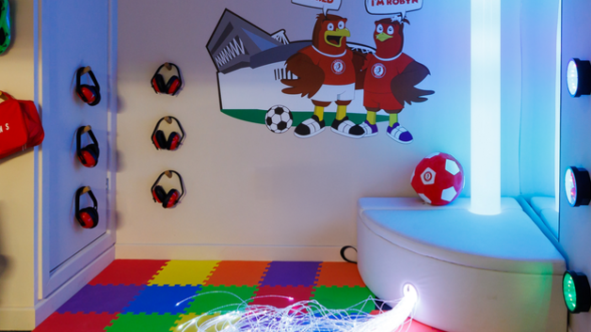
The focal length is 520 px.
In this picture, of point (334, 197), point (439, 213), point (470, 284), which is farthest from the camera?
point (334, 197)

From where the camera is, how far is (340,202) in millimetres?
3292

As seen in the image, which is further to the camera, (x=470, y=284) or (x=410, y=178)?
(x=410, y=178)

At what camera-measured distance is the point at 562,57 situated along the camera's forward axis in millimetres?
2136

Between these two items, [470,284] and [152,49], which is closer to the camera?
[470,284]

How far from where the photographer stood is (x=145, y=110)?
3425mm

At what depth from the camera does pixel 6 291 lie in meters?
2.91

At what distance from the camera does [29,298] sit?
9.49ft

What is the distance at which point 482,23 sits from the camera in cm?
241

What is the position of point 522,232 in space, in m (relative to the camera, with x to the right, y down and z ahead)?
(1.12, 0.32, 2.46)

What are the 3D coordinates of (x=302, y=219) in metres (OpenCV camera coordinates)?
(0.08, 0.31, 3.36)

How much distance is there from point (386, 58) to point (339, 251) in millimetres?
1225

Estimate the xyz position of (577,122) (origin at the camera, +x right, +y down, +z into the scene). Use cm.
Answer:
(118, -18, 202)

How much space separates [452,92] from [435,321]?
1.31m

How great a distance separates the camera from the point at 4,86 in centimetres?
276

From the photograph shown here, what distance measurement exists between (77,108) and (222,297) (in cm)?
129

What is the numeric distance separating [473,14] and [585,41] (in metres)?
0.66

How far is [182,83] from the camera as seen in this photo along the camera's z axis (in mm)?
3347

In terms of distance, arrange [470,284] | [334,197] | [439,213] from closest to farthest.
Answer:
[470,284], [439,213], [334,197]

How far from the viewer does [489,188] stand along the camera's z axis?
2657 mm

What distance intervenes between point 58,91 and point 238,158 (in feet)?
3.37

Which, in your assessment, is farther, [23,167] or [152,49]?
[152,49]

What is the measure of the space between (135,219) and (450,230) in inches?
78.3
